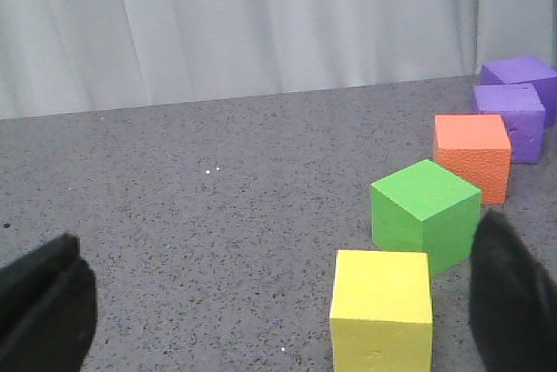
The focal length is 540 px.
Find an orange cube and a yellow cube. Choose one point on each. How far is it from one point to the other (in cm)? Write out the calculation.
Orange cube: at (473, 144), depth ≈ 46.9 cm
Yellow cube: at (381, 303), depth ≈ 32.9 cm
Gap across the image ≈ 14.2 cm
Depth gap = 46.9 - 32.9 = 14.0 cm
Distance = sqrt(gap across the image^2 + depth gap^2) = sqrt(14.2^2 + 14.0^2) = 19.9 cm
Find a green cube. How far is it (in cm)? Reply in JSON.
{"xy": [425, 209], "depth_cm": 40.0}
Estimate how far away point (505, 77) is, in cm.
57.6
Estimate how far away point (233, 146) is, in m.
0.635
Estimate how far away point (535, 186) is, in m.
0.512
